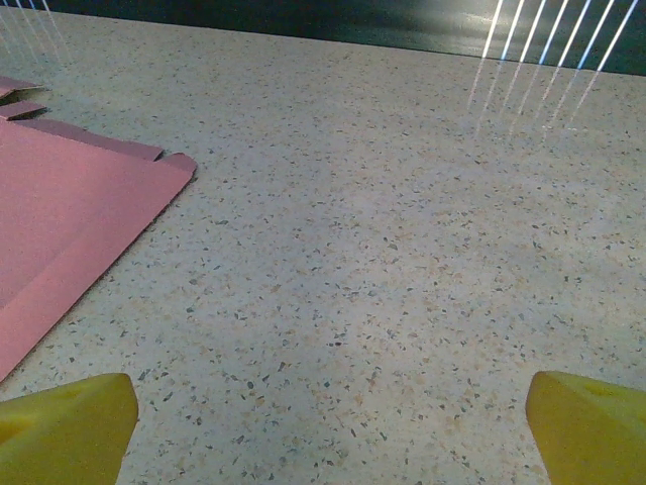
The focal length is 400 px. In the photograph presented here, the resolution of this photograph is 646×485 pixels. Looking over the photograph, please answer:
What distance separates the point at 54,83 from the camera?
13.59 inches

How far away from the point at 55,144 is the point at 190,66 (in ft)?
0.487

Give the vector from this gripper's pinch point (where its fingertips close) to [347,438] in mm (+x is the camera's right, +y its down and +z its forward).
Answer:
(8, 42, 64)

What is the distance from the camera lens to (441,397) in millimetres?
169

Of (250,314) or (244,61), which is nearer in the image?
(250,314)

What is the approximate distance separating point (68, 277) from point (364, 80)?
11.26 inches

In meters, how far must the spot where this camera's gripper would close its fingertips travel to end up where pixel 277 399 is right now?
0.082

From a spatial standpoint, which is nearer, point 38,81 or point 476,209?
point 476,209

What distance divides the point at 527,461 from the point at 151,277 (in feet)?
0.628

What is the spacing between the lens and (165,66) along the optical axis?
1.221 ft

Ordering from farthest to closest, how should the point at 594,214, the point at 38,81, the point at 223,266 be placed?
1. the point at 38,81
2. the point at 594,214
3. the point at 223,266

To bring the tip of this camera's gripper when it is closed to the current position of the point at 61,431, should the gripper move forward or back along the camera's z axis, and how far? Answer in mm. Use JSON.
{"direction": "back", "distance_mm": 23}

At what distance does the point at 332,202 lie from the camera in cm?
25.0

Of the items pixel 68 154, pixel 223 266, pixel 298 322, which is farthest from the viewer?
pixel 68 154

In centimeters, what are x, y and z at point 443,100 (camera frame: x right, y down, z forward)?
(10.3, -12.6, 34.0)

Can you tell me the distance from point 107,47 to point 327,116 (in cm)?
25.6

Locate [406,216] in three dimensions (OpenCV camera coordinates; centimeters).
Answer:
(5.0, -1.8, 24.3)

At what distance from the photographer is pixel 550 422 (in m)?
0.085

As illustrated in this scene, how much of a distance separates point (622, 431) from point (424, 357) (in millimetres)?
118

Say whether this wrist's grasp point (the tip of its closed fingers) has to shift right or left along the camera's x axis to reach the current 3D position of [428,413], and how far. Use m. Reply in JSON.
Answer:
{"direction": "right", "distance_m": 0.042}

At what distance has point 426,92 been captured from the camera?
34.9 cm

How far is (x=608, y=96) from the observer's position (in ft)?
1.153

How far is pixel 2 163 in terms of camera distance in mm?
269

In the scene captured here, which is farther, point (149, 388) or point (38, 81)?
point (38, 81)

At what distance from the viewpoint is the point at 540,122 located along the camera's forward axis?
1.048 feet

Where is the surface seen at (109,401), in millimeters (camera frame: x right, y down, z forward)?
(-46, 33, 84)

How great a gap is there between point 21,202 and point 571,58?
1.587 feet
